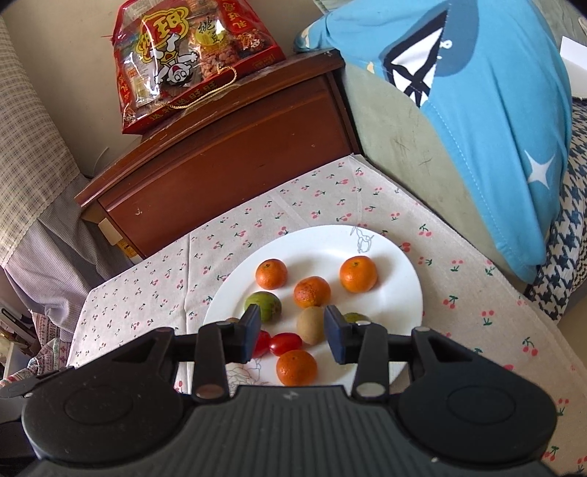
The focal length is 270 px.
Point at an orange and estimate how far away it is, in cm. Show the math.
Pixel: (357, 274)
Endpoints: (339, 279), (376, 270)
Apparent size = sqrt((376 - 339)^2 + (279 - 270)^2) = 38 px
Real size ≈ 3.1 cm
Distance = focal length * real size / apparent size = 270 * 3.1 / 38 = 22.0 cm
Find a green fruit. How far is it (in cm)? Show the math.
Pixel: (270, 305)
Endpoints: (250, 295), (279, 316)
Apparent size = sqrt((279 - 250)^2 + (316 - 295)^2) = 36 px
Real size ≈ 3.1 cm
Distance = focal length * real size / apparent size = 270 * 3.1 / 36 = 23.2 cm
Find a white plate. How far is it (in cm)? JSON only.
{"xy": [314, 250], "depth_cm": 28.0}
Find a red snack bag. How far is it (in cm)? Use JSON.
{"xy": [176, 50], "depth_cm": 40.8}
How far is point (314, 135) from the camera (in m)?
0.390
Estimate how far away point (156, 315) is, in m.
0.320
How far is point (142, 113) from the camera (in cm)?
49.5
